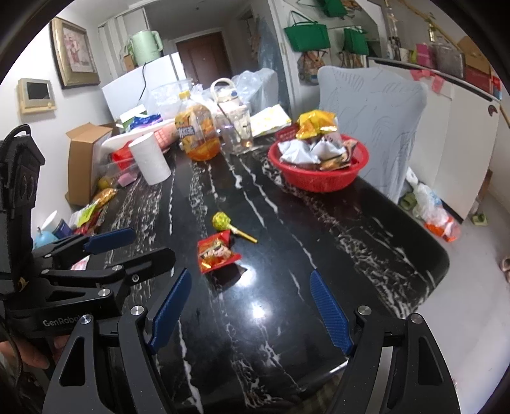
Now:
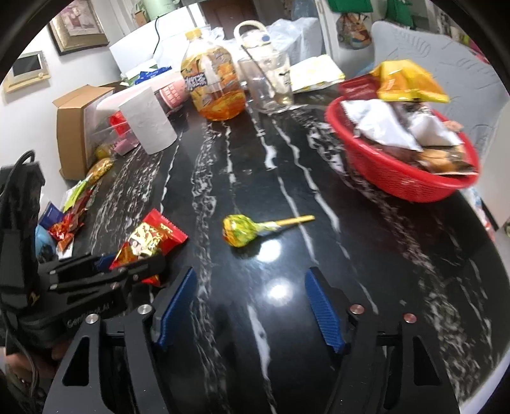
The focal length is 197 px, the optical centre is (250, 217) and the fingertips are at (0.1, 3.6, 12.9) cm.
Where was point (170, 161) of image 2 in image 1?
[170, 188]
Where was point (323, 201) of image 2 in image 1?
[269, 200]
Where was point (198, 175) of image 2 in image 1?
[193, 196]
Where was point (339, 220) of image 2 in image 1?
[277, 208]
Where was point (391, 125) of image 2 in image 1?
[301, 152]
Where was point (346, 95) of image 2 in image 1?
[280, 139]
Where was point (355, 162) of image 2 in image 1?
[286, 177]
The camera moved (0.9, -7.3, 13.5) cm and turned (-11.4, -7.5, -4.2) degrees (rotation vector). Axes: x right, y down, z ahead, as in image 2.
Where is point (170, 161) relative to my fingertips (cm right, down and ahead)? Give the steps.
Match in image 1: (170, 188)
Lens distortion: small
Corrected for the turn = (170, 188) rotated by (11.4, 7.5, 4.2) degrees = (199, 143)
Shift in x = 199 - 170 = 29 px
Pixels from centre = 199 - 250 = -51 px
Depth = (focal length * move right - pixels from centre * move ahead) / shift = (197 * 0.9 - (-51) * 13.5) / 29 = (177.3 - (-688.5)) / 29 = 865.8 / 29 = 29.9 cm
Right of the camera ≈ -13.4 cm
Down from the camera ≈ -9.4 cm
From the fingertips = (right, down, depth) - fingertips = (-13.4, -9.4, 29.9) - (0.1, 3.6, 12.9) = (-13.5, -13.0, 17.0) cm
Is that point where the fingertips would close? no
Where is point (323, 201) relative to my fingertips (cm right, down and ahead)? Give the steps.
Match in image 1: (269, 200)
Lens distortion: small
Corrected for the turn = (269, 200) rotated by (11.4, 7.5, 4.2) degrees = (300, 161)
Shift in y = 161 - 201 = -40 px
Pixels from centre = 161 - 217 = -56 px
Depth = (focal length * move down - pixels from centre * move ahead) / shift = (197 * (-7.3) - (-56) * 13.5) / (-40) = (-1438.1 - (-756)) / (-40) = -682.1 / (-40) = 17.1 cm
Right of the camera ≈ 6.6 cm
Down from the camera ≈ -1.5 cm
From the fingertips = (right, down, depth) - fingertips = (6.6, -1.5, 17.1) - (0.1, 3.6, 12.9) = (6.5, -5.1, 4.2) cm
Is that point where the fingertips would close? no
